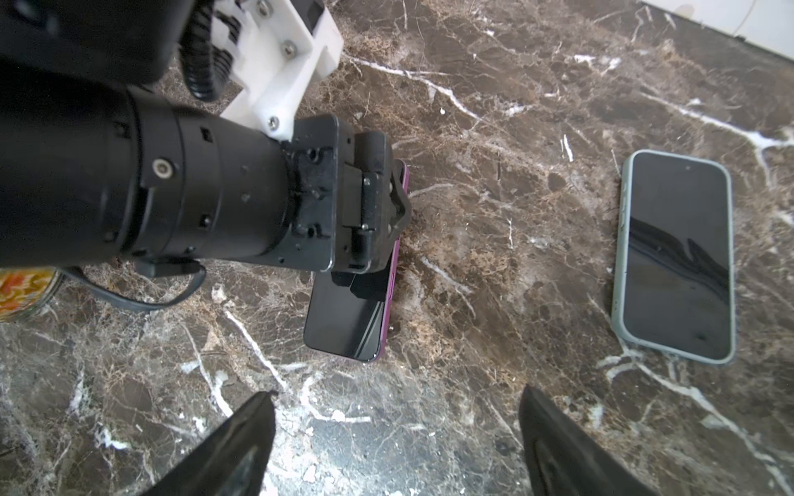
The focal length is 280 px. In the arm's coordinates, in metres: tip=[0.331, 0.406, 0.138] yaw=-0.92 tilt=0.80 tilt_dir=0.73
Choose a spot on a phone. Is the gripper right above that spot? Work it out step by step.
Phone: pixel (674, 311)
Going straight down, the gripper lands at: (408, 372)
Offset right in the image ~ 0.193 m
Offset up in the image ~ 0.038 m
Image right, in the arm's axes = (cos(yaw), sin(yaw)) = (cos(-0.92), sin(-0.92)) = (0.606, -0.796)
Image up, in the arm's axes = (-sin(yaw), cos(yaw)) = (0.796, 0.606)
Move = offset right * image right + offset up * image up = 0.193 * (0.606, -0.796) + 0.038 * (0.796, 0.606) = (0.147, -0.131) m
Target = tip + move = (0.331, 0.406) + (0.147, -0.131) = (0.478, 0.275) m
Distance to move = sqrt(0.147**2 + (-0.131)**2) = 0.197 m
Lined up (within 0.02 m)? 0.197 >= 0.02, so no
